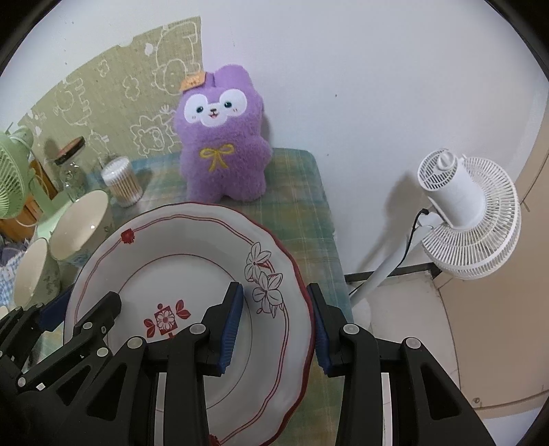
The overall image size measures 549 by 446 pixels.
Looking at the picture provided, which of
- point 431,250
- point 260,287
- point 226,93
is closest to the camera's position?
point 260,287

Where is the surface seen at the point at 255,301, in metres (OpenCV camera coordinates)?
(-0.010, 0.037, 0.115)

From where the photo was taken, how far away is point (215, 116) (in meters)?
0.238

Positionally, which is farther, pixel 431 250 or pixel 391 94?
pixel 431 250

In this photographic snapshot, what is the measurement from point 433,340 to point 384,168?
947mm

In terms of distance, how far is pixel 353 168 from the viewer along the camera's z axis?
439 millimetres

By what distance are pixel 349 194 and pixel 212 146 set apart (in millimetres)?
374

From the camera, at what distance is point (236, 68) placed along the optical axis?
247mm

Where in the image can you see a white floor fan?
(466, 213)

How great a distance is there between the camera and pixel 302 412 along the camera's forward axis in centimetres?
14.0

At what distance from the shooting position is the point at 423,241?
394 mm

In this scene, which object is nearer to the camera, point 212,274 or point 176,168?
point 212,274

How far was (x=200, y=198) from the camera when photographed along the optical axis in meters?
0.278

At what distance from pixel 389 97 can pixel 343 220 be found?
36.2cm

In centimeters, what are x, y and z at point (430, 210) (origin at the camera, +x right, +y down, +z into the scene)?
(31.9, -4.9, 33.9)

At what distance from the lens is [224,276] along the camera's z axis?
13.4cm

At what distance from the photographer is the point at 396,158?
41.4 cm

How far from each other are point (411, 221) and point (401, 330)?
570 mm
